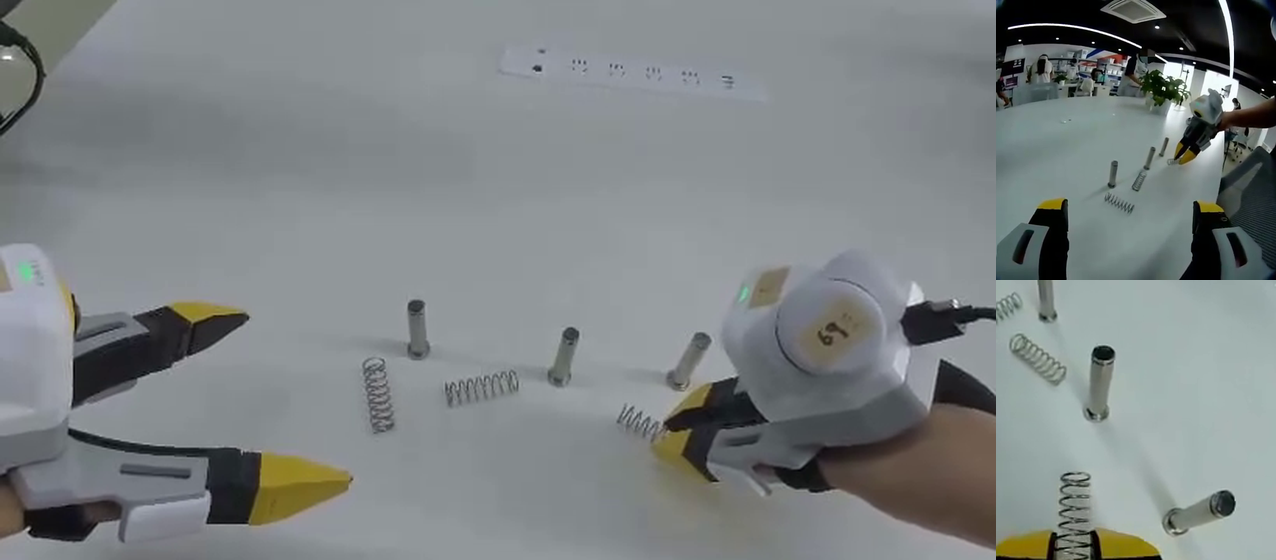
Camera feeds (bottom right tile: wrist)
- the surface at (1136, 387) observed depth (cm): 19.4
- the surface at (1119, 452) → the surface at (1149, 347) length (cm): 9.9
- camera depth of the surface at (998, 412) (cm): 16.1
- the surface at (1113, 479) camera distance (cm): 15.7
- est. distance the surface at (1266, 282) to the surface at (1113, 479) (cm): 41.4
